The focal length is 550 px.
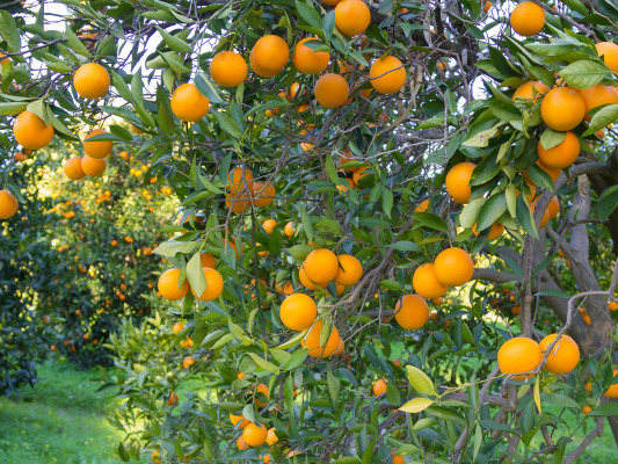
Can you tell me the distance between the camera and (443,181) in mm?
1296

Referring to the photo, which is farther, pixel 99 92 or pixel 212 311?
pixel 212 311

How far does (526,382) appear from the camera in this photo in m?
1.09

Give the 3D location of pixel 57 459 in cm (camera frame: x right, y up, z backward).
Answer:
(-226, -204, -485)

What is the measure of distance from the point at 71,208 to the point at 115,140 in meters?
8.09

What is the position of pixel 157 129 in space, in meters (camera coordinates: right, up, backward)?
(-0.37, 0.25, -1.32)

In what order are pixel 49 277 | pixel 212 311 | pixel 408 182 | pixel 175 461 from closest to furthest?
pixel 212 311 < pixel 408 182 < pixel 175 461 < pixel 49 277

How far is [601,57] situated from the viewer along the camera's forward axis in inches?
39.2

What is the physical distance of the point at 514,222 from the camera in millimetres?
985

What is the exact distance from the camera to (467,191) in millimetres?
1079

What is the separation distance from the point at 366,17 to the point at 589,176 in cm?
148

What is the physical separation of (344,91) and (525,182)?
570mm

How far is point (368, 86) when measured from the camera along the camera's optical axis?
1.57m

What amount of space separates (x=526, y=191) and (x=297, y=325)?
1.85ft

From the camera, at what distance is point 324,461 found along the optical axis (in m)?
1.57

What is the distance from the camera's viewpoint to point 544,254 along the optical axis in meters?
2.55

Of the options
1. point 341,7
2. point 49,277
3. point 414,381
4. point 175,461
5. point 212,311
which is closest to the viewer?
point 414,381

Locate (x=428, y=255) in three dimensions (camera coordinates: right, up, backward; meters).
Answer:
(0.29, -0.06, -1.35)

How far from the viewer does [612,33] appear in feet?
5.13

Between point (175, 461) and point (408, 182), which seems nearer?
point (408, 182)

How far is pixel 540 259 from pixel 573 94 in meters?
1.67

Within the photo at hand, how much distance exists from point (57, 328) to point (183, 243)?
657cm

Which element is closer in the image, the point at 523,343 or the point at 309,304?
the point at 523,343
